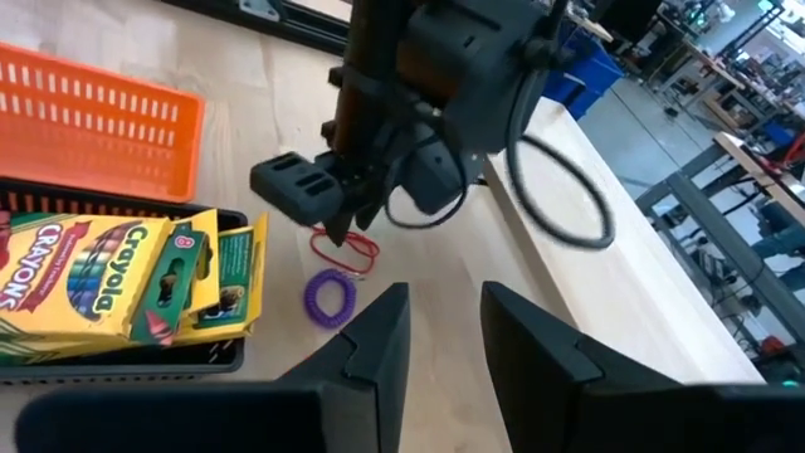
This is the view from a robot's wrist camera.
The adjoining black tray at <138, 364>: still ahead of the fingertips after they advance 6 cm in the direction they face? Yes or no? Yes.
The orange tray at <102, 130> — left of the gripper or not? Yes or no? Yes.
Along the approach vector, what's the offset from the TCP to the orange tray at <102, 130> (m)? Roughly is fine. 0.23
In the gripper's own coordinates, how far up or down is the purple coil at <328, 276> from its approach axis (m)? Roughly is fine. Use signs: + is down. 0.11
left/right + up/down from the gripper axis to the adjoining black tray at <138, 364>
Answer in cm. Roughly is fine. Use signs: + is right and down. [-15, 9]
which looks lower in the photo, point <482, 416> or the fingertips Point <482, 416>.
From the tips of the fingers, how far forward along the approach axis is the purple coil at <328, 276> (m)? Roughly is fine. 0.22
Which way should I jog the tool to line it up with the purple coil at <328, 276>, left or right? left
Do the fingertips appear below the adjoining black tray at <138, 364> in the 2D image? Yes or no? No.
